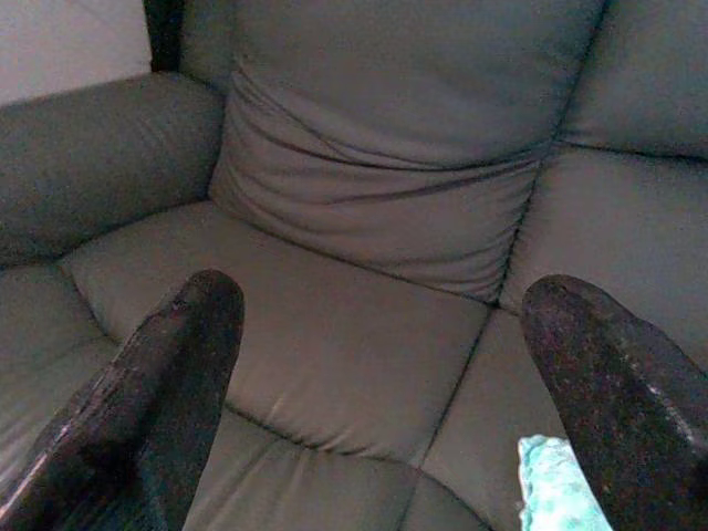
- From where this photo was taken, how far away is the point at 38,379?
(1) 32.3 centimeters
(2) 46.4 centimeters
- (2)
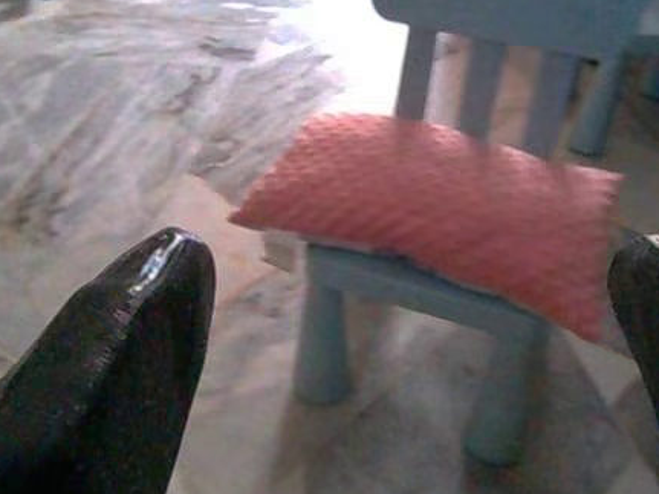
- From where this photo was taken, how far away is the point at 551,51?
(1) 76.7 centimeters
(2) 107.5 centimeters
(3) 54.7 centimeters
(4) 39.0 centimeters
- (1)
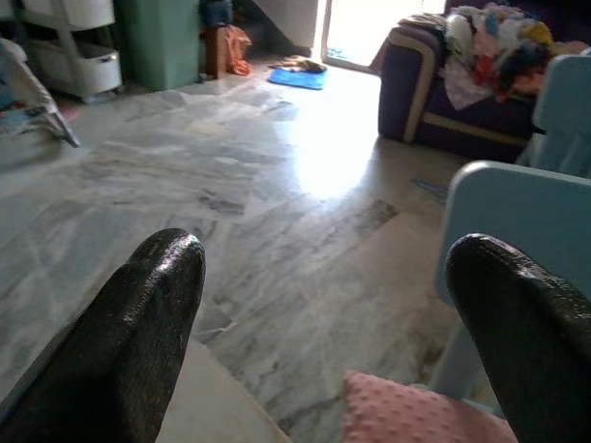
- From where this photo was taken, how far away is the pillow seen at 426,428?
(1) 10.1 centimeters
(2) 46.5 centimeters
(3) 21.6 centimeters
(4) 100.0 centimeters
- (2)
